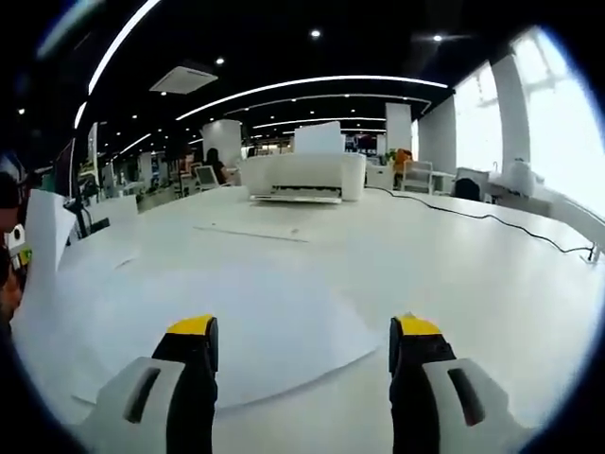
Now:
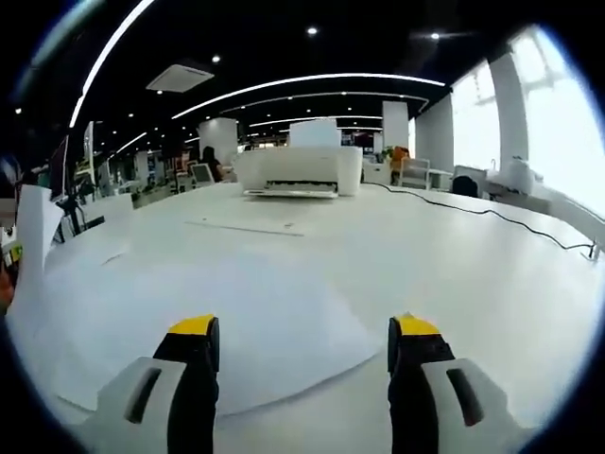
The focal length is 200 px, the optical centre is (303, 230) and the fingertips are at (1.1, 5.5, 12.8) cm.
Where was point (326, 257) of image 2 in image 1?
[331, 262]
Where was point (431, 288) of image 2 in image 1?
[430, 292]
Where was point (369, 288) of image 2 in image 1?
[371, 292]
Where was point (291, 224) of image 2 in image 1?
[297, 230]
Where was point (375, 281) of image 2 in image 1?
[377, 285]
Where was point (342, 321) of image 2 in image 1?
[347, 320]
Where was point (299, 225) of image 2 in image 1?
[304, 231]
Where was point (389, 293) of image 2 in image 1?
[391, 297]
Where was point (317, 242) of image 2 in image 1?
[321, 247]
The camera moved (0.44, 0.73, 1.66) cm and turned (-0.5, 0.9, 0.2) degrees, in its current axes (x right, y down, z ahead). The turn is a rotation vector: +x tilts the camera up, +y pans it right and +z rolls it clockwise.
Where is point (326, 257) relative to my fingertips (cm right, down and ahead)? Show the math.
In image 1: (331, 262)
Lens distortion: small
Corrected for the turn = (331, 262) rotated by (0.5, -0.9, -0.2) degrees = (328, 260)
Disparity in y = 260 − 257 = 3 px, too small to triangulate
Estimated depth ≈ 24.1 cm
Right of the camera ≈ 2.9 cm
Down from the camera ≈ 3.4 cm
From the fingertips = (right, down, depth) − fingertips = (2.9, 3.4, 24.1) − (1.1, 5.5, 12.8) = (1.8, -2.1, 11.3) cm
Between the fingers? no
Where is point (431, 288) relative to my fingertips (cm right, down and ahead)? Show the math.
In image 1: (430, 292)
Lens distortion: too large to triangulate
Estimated depth ≈ 16.5 cm
Right of the camera ≈ 13.0 cm
Down from the camera ≈ 5.9 cm
From the fingertips = (right, down, depth) − fingertips = (13.0, 5.9, 16.5) − (1.1, 5.5, 12.8) = (11.9, 0.4, 3.7) cm
Between the fingers? no
